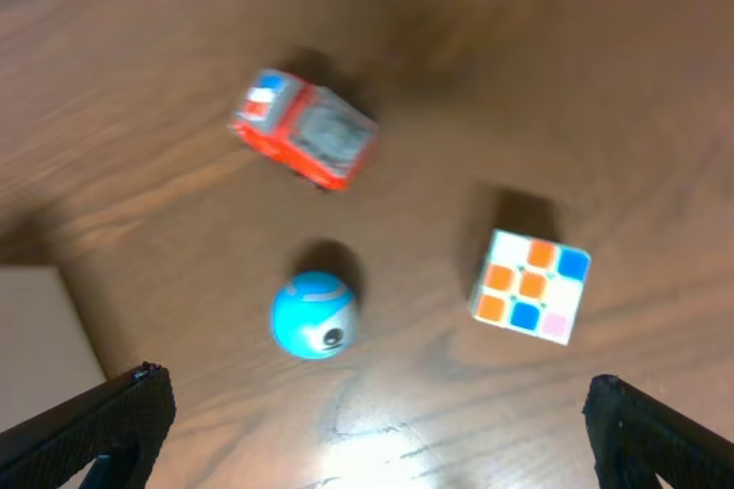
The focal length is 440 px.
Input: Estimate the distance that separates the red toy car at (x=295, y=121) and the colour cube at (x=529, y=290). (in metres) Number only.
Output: 0.174
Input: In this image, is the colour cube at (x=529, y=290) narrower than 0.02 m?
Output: no
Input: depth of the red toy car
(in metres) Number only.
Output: 0.270
